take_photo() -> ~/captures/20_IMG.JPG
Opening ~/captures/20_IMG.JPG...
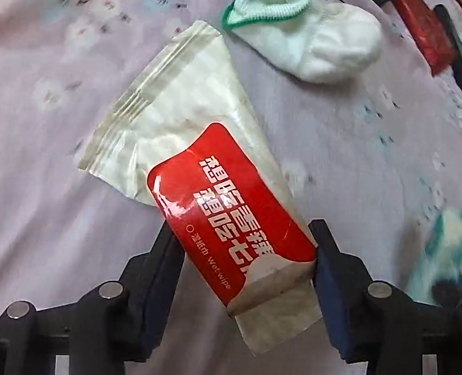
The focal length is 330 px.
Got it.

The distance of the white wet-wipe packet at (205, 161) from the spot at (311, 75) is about 12 centimetres.
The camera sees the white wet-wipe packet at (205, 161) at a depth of 11 centimetres.
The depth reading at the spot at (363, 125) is 23 centimetres.
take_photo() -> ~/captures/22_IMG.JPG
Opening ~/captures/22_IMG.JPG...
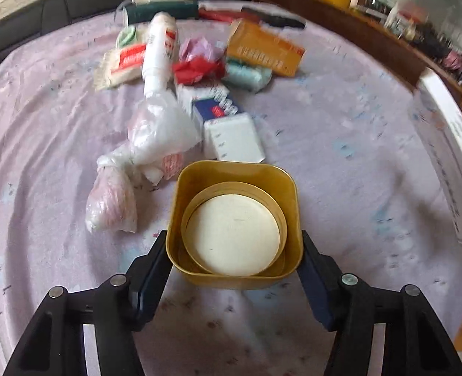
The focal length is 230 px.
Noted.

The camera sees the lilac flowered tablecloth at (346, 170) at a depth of 20 centimetres.
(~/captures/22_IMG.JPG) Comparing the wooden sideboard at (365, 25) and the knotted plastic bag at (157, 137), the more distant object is the wooden sideboard.
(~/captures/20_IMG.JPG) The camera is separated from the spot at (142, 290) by 8 centimetres.
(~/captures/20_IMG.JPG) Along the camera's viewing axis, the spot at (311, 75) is 19 centimetres out.
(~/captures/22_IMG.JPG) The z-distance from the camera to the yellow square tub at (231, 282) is 10 centimetres.
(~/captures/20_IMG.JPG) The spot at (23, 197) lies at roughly 12 centimetres from the camera.
